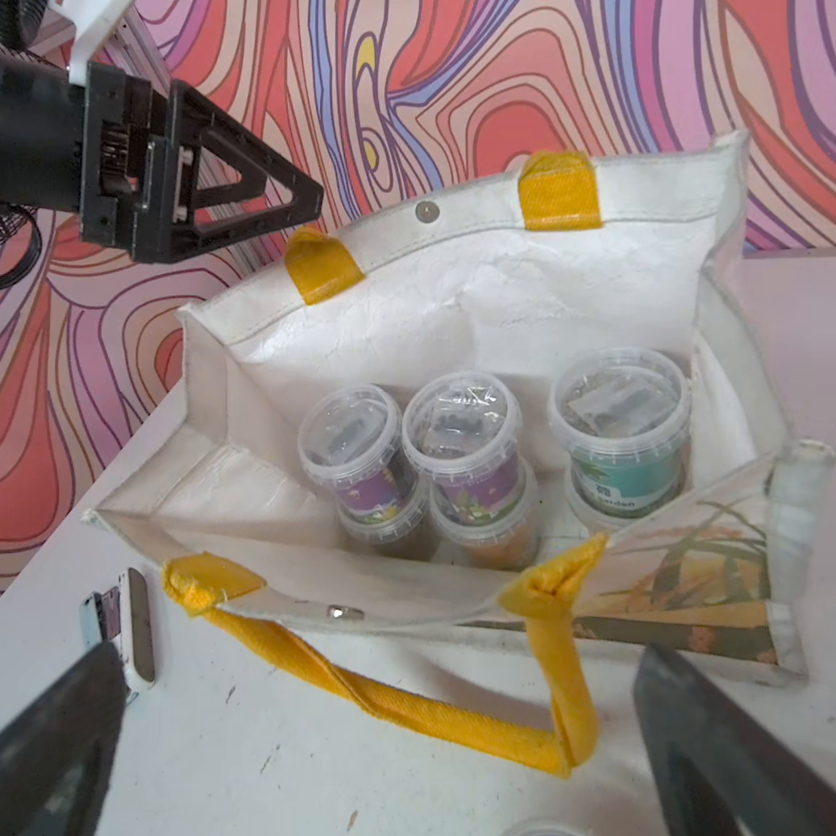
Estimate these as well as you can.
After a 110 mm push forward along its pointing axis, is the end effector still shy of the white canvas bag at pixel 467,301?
yes
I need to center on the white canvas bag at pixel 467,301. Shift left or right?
Right, I think.
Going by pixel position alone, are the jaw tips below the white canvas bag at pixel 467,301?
Yes.
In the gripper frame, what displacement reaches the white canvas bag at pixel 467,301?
Move 55 mm right, 35 mm down and 270 mm forward.
